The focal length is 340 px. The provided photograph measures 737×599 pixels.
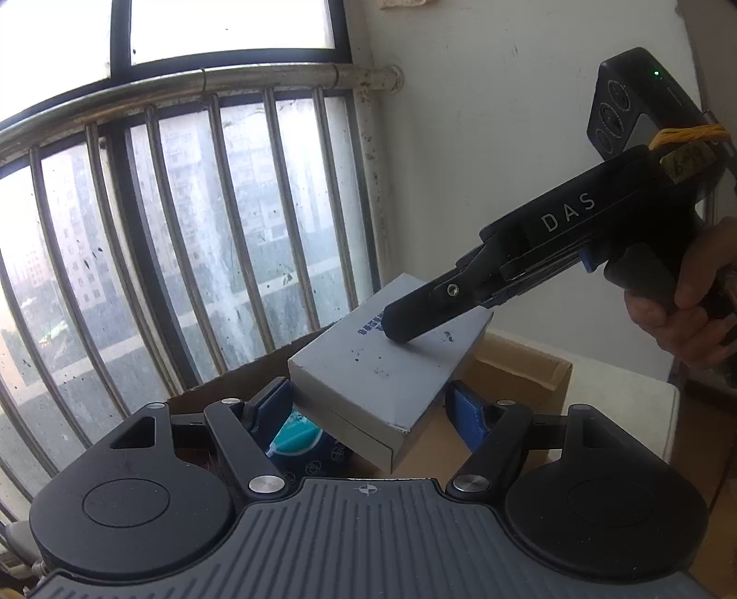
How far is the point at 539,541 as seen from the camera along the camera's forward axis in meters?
0.045

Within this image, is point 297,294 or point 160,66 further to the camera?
point 297,294

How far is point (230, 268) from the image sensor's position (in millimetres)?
716

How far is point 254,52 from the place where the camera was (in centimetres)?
62.8

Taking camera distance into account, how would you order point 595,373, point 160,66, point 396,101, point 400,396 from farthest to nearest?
point 396,101
point 160,66
point 595,373
point 400,396

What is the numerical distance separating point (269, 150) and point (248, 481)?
76.8cm

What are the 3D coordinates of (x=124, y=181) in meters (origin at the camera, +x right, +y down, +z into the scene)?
(-0.503, -0.249, 0.525)

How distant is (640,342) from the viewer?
0.604 m

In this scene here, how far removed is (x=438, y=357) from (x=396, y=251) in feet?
3.193

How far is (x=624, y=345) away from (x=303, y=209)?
81.0 cm

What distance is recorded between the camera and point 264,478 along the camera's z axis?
64mm

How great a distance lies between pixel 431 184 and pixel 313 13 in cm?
61.5

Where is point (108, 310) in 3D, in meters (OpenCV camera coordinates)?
(-0.525, 0.005, 0.533)

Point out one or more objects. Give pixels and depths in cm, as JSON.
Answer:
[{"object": "teal-and-blue packet", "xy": [300, 442], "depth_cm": 27.2}]

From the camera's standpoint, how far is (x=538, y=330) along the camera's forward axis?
0.808m

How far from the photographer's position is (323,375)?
128mm

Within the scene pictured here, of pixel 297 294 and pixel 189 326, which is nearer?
pixel 189 326

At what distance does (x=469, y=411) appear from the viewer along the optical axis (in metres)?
0.111
